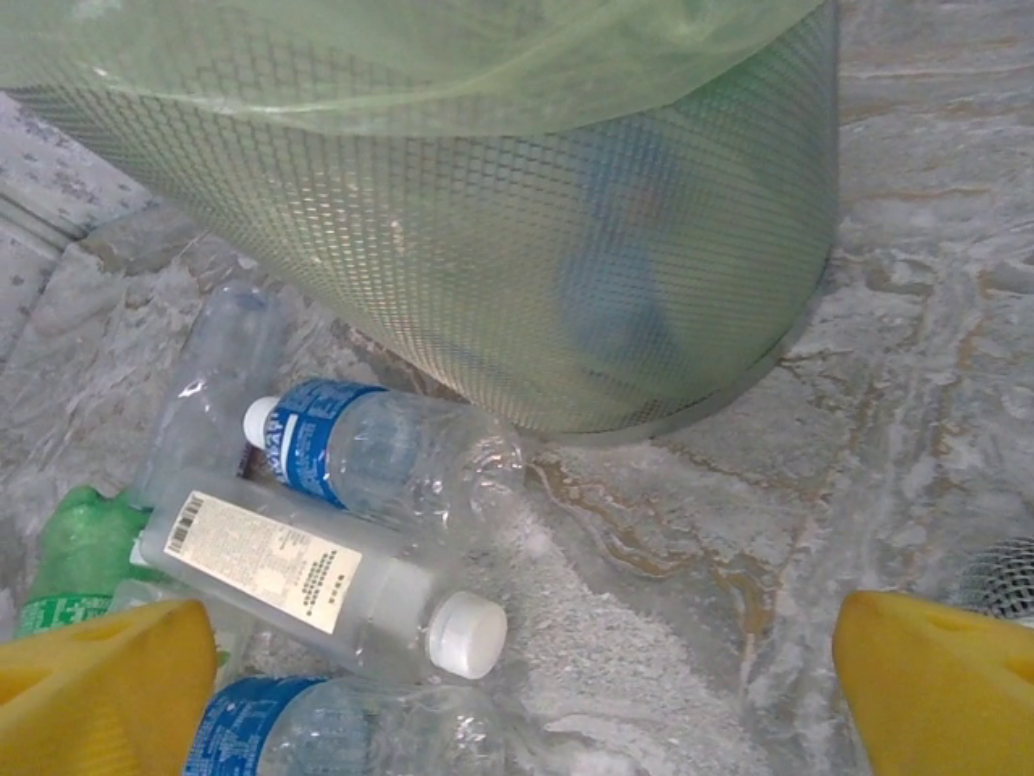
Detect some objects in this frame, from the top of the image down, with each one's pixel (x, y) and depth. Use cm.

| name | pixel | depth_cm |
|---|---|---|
| green trash bag | [411, 68] | 10.3 |
| black metal mesh object | [629, 270] | 18.2 |
| clear plastic bottle | [230, 358] | 38.8 |
| clear plastic bottle | [430, 463] | 25.9 |
| green plastic bottle | [86, 544] | 35.6 |
| black metal mesh object | [997, 582] | 17.3 |
| clear plastic bottle | [378, 600] | 24.8 |
| clear plastic bottle | [264, 726] | 23.8 |

